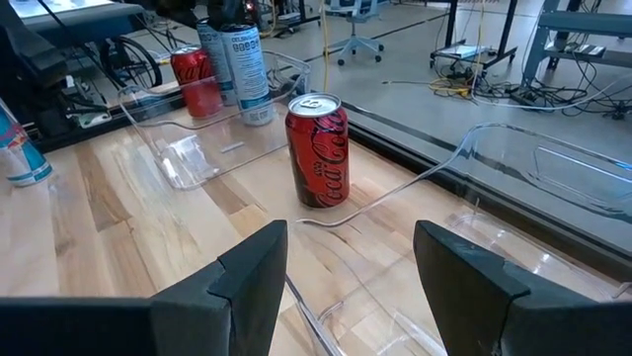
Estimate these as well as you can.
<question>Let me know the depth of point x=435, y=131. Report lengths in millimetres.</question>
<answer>2160 millimetres</answer>
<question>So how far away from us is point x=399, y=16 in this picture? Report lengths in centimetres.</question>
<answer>463.8 centimetres</answer>
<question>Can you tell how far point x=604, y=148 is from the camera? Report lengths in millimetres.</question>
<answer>1818 millimetres</answer>
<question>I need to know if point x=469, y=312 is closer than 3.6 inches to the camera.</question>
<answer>Yes</answer>
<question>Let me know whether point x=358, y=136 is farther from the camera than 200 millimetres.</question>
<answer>Yes</answer>
